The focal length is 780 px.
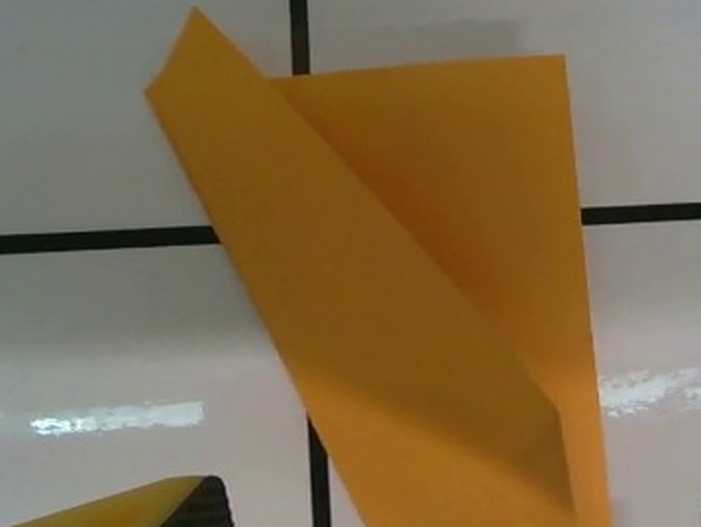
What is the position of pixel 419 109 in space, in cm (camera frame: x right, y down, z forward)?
(1.5, -3.4, 16.8)

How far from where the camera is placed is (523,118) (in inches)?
6.60

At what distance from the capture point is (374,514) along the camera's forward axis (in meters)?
0.16

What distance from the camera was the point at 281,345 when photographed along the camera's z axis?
0.16 metres

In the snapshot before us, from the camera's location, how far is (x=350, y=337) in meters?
0.15

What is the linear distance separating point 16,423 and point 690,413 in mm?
140

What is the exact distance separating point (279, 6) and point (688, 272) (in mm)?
108

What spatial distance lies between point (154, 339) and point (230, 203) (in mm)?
32

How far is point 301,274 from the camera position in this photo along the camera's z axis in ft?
0.51

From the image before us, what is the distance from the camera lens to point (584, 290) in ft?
0.54

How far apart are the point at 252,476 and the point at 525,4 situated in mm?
118

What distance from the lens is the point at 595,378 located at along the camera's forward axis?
164mm

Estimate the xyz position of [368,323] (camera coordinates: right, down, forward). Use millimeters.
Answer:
(4, 11, 150)

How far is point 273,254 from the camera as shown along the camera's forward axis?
158 mm
